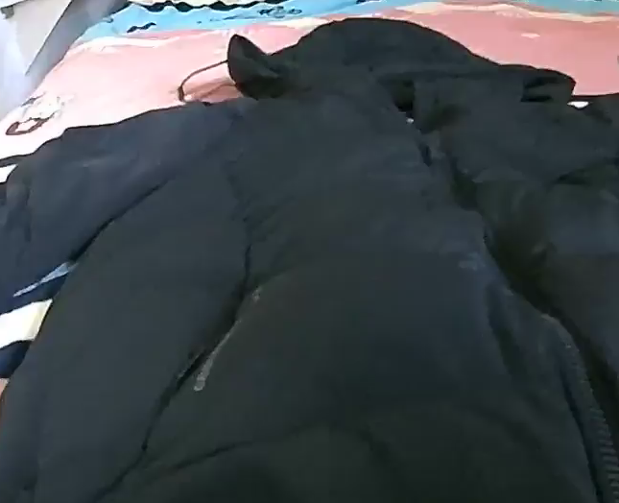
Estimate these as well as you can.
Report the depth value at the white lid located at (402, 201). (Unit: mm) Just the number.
can't see any white lid
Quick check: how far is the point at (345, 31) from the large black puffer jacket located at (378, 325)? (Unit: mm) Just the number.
580
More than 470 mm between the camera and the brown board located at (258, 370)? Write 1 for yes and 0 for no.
no brown board in view
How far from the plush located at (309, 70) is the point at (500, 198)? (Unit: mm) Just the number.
no plush in view
